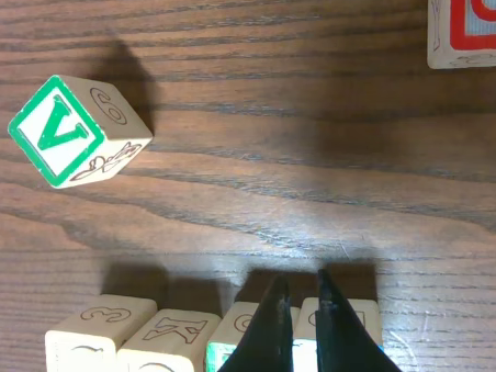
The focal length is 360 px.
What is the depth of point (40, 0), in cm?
15.1
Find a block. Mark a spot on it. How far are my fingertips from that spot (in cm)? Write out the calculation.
Where the fingertips would meet: pixel (292, 303), depth ≈ 9.5 cm
Block: pixel (78, 130), depth ≈ 12.2 cm
Ahead = object depth - fingertip depth = 12.2 - 9.5 = 2.7 cm
Right of the fingertips ≈ -7.4 cm
Down from the fingertips ≈ -5.0 cm
Straight-line distance = √(ahead² + right² + down²) = √(2.7² + (-7.4)² + (-5.0)²) = 9.3 cm
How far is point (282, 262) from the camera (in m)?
0.147
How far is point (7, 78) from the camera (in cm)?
15.8
